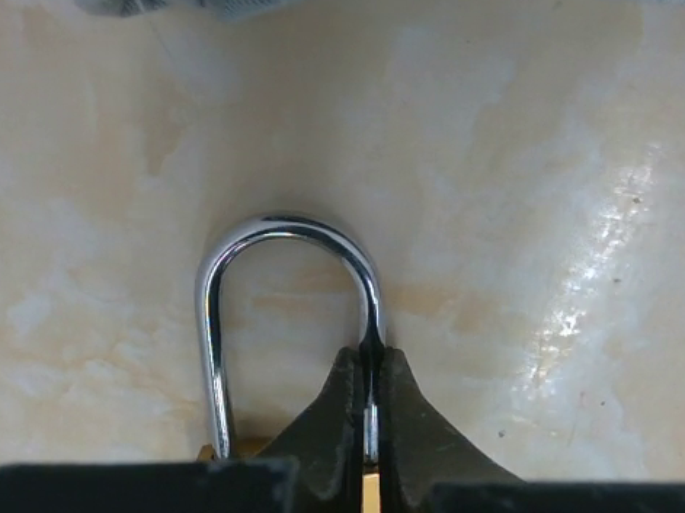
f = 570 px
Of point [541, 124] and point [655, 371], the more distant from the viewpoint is point [655, 371].
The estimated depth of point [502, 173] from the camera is 5.0 inches.
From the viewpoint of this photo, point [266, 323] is 5.8 inches away.
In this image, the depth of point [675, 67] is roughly 4.6 inches.
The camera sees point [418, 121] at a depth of 4.9 inches.
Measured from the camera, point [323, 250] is 5.4 inches away.
